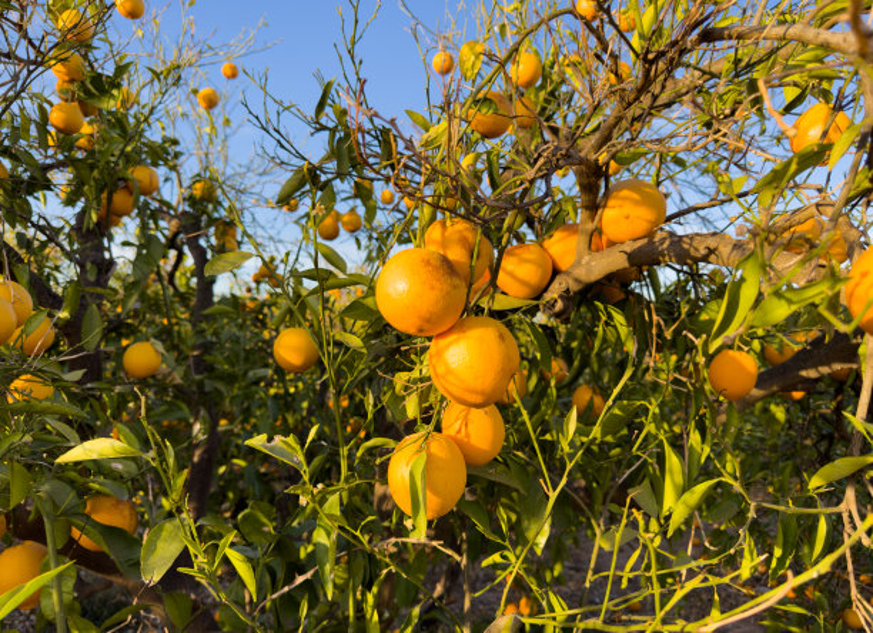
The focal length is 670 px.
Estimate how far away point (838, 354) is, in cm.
84.6
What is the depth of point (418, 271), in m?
0.59
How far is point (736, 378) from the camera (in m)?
0.83
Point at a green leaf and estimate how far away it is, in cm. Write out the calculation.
Pixel: (99, 451)
Edges: (54, 461), (140, 452)
Size in the image = sqrt((140 - 54)^2 + (461 - 452)^2) = 86 px
Real size: about 7.8 cm
Distance from the camera = focal length * real size / size in the image = 670 * 7.8 / 86 = 60.8 cm
